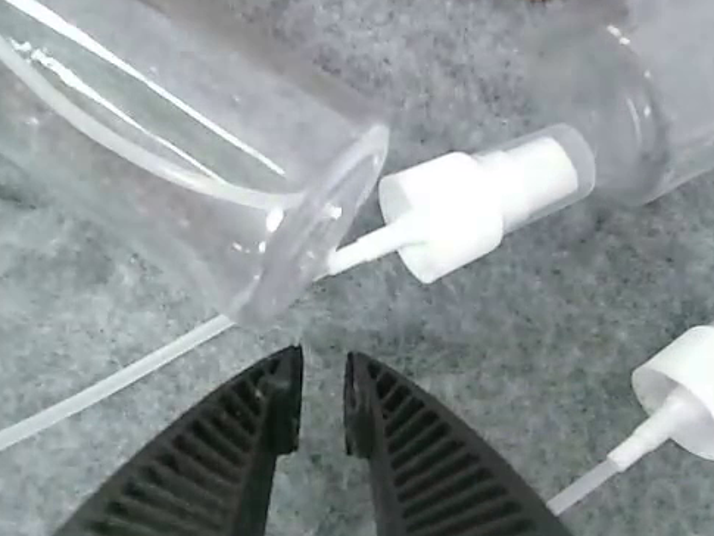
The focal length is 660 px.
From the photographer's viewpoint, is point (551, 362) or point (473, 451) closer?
point (473, 451)

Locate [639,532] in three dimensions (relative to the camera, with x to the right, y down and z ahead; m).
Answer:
(0.062, 0.058, 0.144)

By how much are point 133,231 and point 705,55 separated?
136 mm

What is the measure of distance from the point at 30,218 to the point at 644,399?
0.13 metres

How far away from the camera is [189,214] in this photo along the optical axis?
0.467 feet

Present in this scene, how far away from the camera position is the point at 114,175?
14.3 centimetres

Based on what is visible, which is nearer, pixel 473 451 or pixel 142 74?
pixel 473 451

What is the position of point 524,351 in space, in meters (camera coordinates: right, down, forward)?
(0.037, 0.018, 0.145)

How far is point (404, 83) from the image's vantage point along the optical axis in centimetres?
15.0

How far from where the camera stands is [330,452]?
13.9 centimetres

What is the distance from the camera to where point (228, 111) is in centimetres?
14.4

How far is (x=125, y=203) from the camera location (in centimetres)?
14.3

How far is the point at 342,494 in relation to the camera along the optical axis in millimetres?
139

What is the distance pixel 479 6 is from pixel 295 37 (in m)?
0.04

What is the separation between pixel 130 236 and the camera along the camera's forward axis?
0.14 metres

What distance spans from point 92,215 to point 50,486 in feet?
0.18

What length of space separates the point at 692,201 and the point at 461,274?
57mm

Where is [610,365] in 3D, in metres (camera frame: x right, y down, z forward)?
(0.056, 0.022, 0.146)

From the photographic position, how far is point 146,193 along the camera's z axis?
0.14m
